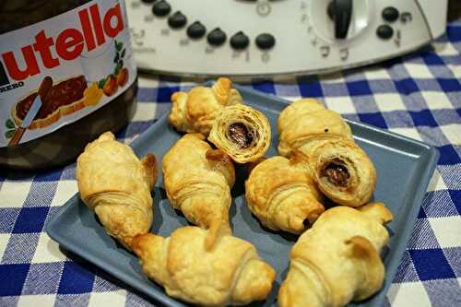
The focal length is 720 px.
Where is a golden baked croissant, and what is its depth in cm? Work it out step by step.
Position in the image: (205, 268)
Edge pixels: (133, 248), (271, 283)
Size in pixels = √((271 - 133)² + (283 - 248)²) = 142 px
Real size ≈ 8.2 cm
Depth = focal length · real size / size in pixels = 720 · 8.2 / 142 = 41.6 cm
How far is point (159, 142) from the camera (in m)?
0.53
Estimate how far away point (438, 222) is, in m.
0.48
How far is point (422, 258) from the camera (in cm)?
46.0
